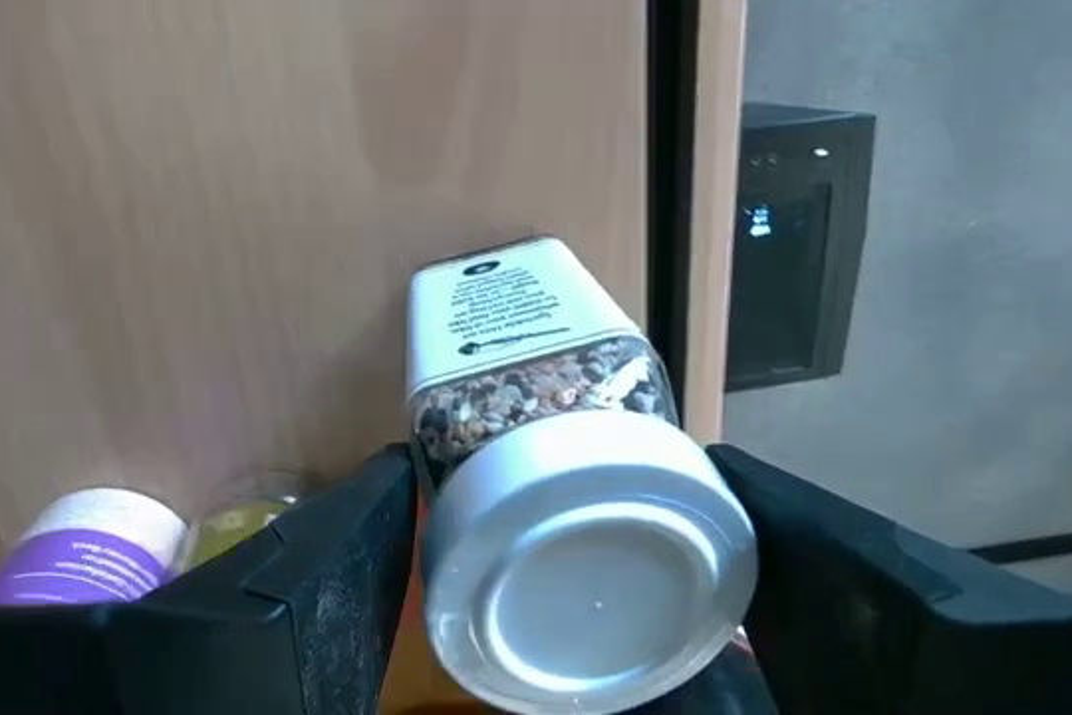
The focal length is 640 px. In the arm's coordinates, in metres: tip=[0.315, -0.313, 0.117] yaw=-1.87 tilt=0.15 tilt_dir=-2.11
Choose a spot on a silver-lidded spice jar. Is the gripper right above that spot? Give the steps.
Silver-lidded spice jar: at (542, 457)
Going straight down, the gripper lands at: (565, 469)
Gap right in the image: about -0.008 m
Gap up in the image: about 0.017 m
Image right, in the arm's axes = (cos(yaw), sin(yaw)) = (cos(-1.87), sin(-1.87)) = (-0.295, -0.956)
Image up, in the arm's axes = (-sin(yaw), cos(yaw)) = (0.956, -0.295)
Move = gap right * image right + gap up * image up = -0.008 * (-0.295, -0.956) + 0.017 * (0.956, -0.295) = (0.019, 0.003) m
Goal = tip + move = (0.315, -0.313) + (0.019, 0.003) = (0.334, -0.310) m
Distance to move = sqrt(0.019^2 + 0.003^2) = 0.019 m
Lined up (within 0.02 m)? 0.019 < 0.02, so yes
